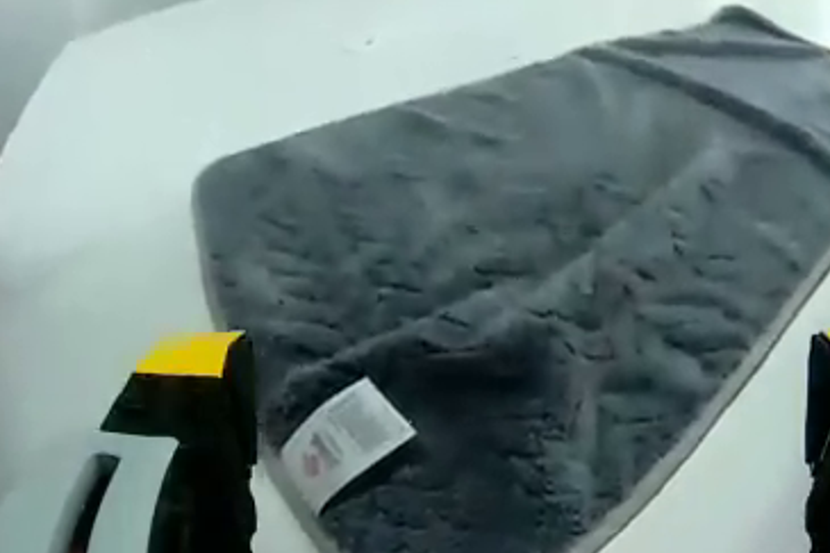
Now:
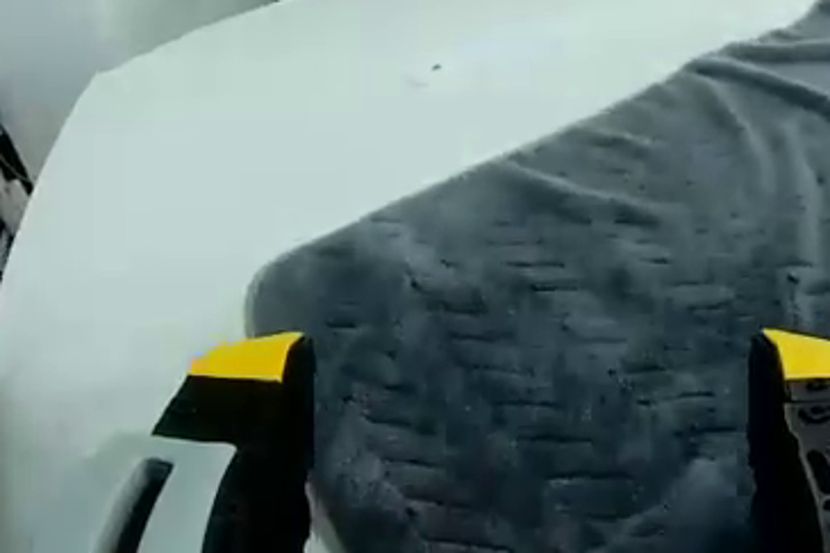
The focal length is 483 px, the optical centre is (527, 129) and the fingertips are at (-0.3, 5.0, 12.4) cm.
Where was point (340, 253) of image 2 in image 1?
[269, 152]
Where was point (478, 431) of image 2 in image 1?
[338, 255]
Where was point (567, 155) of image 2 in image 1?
[451, 103]
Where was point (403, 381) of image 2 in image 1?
[293, 224]
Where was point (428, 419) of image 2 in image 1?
[304, 249]
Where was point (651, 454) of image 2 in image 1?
[452, 279]
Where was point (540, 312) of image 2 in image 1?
[401, 192]
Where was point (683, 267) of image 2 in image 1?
[517, 174]
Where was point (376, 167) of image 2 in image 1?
[307, 104]
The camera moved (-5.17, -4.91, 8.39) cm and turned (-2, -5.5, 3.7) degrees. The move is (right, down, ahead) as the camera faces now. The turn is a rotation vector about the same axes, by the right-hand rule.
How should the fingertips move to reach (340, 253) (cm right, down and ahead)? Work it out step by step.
Match in image 1: (269, 152)
Lens distortion: large, but it has little effect on this depth
Without the rotation = (269, 152) rotated by (2, 5.5, -3.7) degrees = (328, 149)
Disparity in y = 149 − 253 = -104 px
Pixels from centre = 149 − 129 = 20 px
Depth = (focal length × move down − pixels from centre × move ahead) ÷ disparity = (483 × (-4.91) − 20 × 8.39) ÷ (-104) = (-2371.53 − 167.8) ÷ (-104) = -2539.33 ÷ (-104) = 24.4 cm
Right of the camera ≈ -10.2 cm
Down from the camera ≈ 6.8 cm
Offset = (right, down, depth) − fingertips = (-10.2, 6.8, 24.4) − (-0.3, 5.0, 12.4) = (-9.9, 1.8, 12.0) cm
Between the fingers? no
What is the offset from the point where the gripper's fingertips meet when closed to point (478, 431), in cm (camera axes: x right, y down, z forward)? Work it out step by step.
Match in image 1: (338, 255)
Lens distortion: too large to triangulate
Estimated depth ≈ 15.2 cm
Right of the camera ≈ -1.8 cm
Down from the camera ≈ 11.1 cm
Offset = (right, down, depth) − fingertips = (-1.8, 11.1, 15.2) − (-0.3, 5.0, 12.4) = (-1.5, 6.1, 2.8) cm
Between the fingers? no
